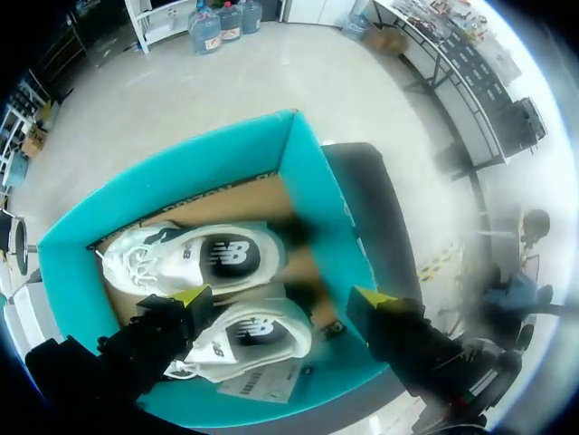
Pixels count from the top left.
Which is closer to where the photo was taken from, the spot at (220, 227) or the spot at (233, 198)? Tell me briefly.

That would be the spot at (220, 227).

Relative to the camera, is the shoebox at pixel (308, 181) nearer than the spot at (156, 130)? (yes/no)

yes

depth from camera for the spot at (279, 323)
I need it in mm. Tell me briefly.

That's 226 millimeters.

Estimate the real-world distance between the shoebox at pixel (308, 181) and the spot at (233, 198). I need it in mm. Tell me briefly.

I'd say 134 millimeters.

What distance is the spot at (305, 323) from the camera at? I need it in mm. Tell me briefly.

176 millimeters or so.

